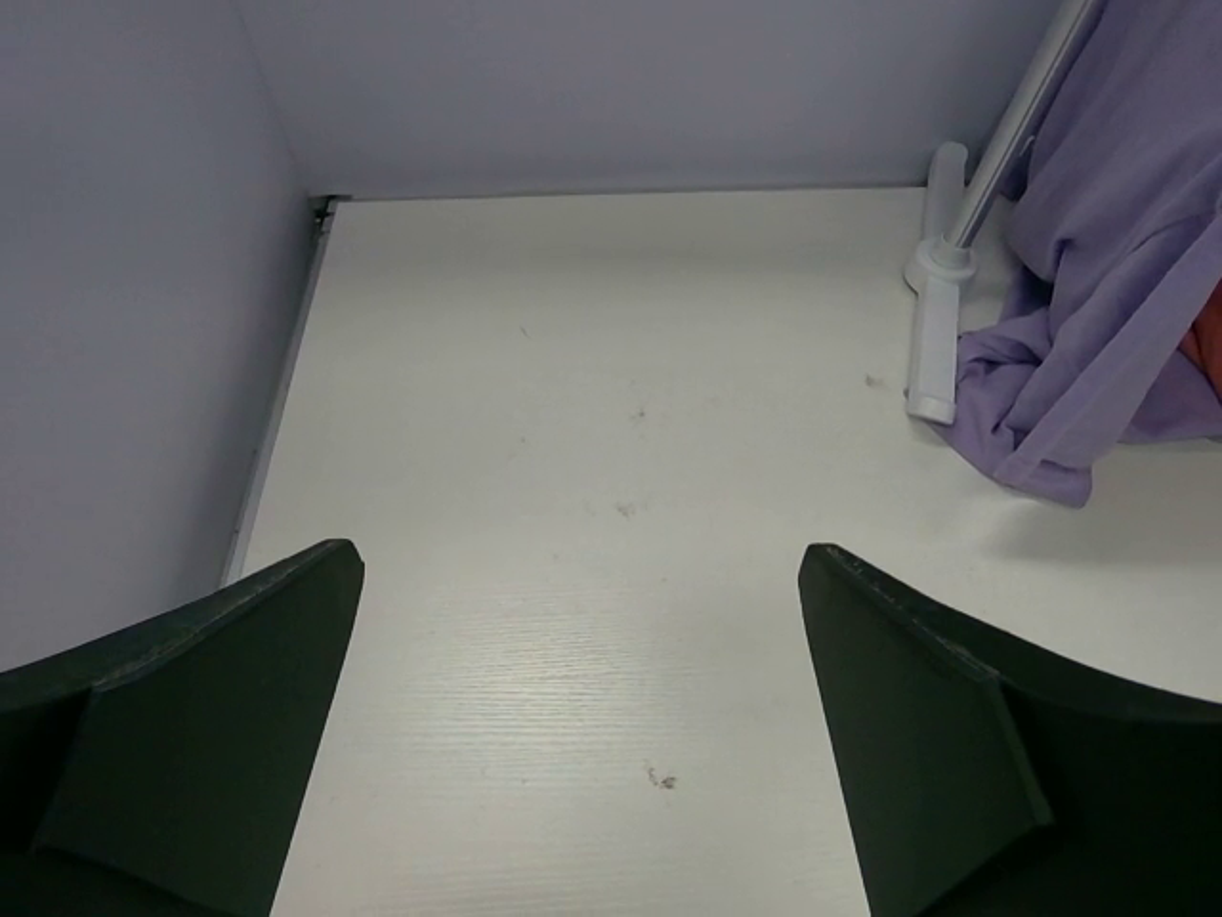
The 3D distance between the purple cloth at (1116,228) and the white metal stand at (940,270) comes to 19.4 cm.
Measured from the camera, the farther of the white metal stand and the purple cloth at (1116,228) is the white metal stand.
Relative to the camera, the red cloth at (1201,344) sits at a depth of 57.0 cm.
